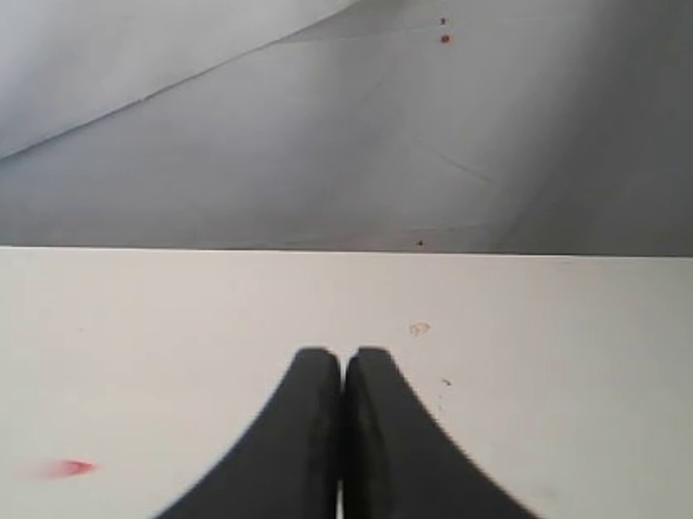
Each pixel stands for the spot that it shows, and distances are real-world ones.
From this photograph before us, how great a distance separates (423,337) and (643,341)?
0.155m

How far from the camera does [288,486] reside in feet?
0.257

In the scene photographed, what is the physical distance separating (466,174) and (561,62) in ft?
0.540

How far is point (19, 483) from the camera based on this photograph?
44.8cm

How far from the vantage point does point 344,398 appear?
10.1 centimetres

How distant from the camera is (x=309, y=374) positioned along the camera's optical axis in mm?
106

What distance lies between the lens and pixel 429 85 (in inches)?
36.86

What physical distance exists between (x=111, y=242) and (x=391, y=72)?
1.316 ft

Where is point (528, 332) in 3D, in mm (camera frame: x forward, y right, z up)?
(598, 131, -53)

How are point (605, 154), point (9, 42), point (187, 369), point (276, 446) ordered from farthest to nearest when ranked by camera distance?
1. point (605, 154)
2. point (9, 42)
3. point (187, 369)
4. point (276, 446)

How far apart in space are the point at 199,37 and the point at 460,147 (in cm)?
32.5

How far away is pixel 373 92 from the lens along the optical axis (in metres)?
0.939

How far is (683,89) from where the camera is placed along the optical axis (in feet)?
3.063

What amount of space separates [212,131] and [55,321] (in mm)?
406

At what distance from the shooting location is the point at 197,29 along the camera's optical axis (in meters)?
0.906

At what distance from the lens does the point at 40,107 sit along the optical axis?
0.938 metres

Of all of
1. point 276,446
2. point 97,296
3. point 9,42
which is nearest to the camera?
point 276,446

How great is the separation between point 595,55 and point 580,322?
1.397ft

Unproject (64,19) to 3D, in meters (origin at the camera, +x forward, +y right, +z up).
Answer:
(0.899, -0.312, 0.266)

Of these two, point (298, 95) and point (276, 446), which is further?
point (298, 95)

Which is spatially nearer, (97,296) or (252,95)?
(97,296)

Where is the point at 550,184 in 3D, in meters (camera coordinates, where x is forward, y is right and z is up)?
(0.979, 0.241, 0.089)

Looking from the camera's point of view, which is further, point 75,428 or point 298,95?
point 298,95
